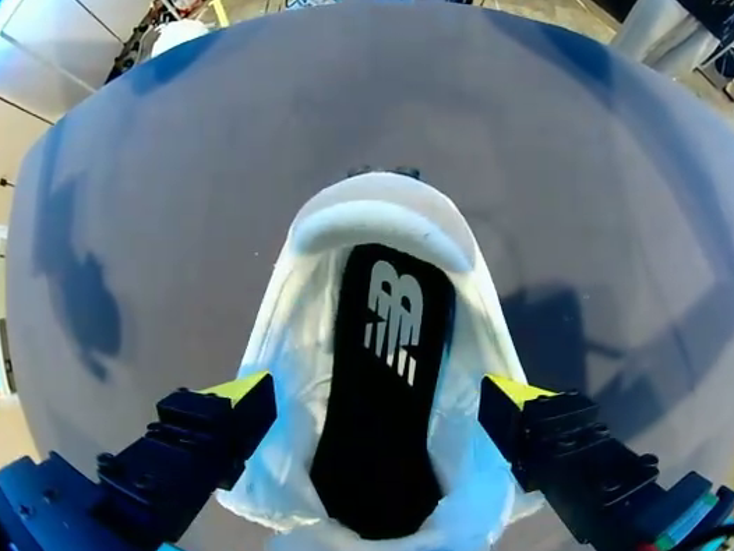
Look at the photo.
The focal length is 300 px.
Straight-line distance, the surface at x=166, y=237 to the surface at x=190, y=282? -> 4.7 centimeters
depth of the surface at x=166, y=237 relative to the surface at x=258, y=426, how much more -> 11.5 centimeters
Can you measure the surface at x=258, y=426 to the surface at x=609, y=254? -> 24.5 centimeters
